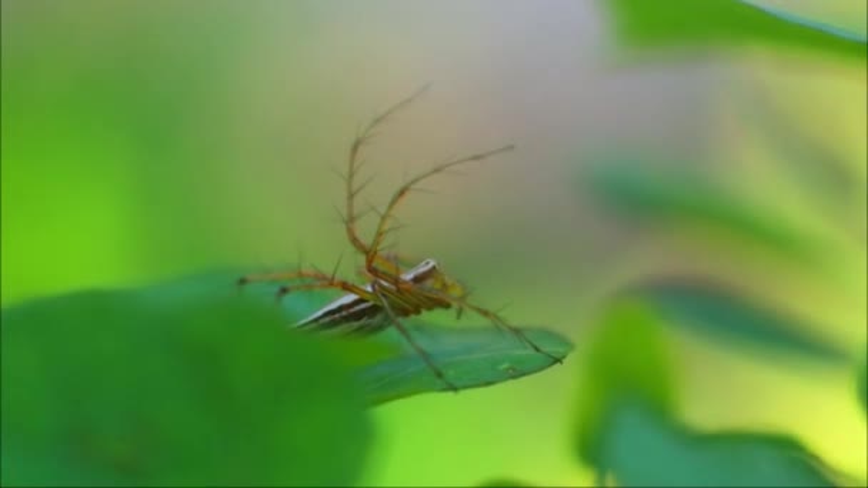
Seen from the camera, the blurred green leaf at pixel <687, 204> lies at a depth of eleven centimetres.
distance from the blurred green leaf at pixel <687, 204> to the spider at pixel <387, 268> is roughly three centimetres
